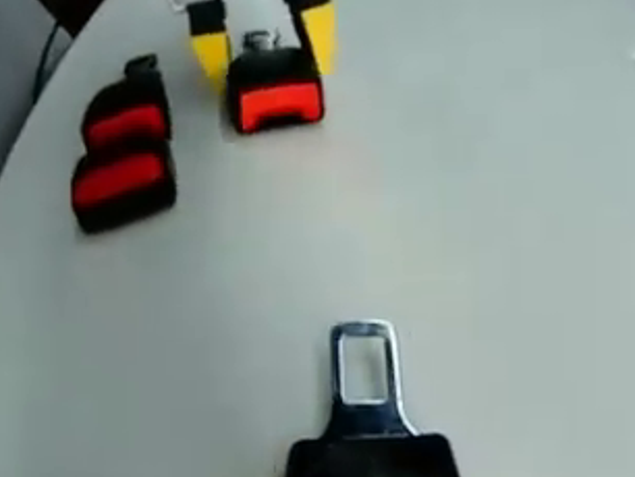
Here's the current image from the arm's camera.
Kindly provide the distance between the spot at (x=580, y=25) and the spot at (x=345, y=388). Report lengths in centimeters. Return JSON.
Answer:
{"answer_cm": 52.0}
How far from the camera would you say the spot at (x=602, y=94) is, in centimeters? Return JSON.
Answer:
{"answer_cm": 29.6}
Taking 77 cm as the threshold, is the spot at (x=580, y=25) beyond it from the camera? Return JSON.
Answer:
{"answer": false}
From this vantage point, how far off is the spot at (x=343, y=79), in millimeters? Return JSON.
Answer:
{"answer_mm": 286}
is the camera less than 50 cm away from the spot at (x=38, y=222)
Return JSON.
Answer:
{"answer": true}
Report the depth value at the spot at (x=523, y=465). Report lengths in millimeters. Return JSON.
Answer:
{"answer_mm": 122}
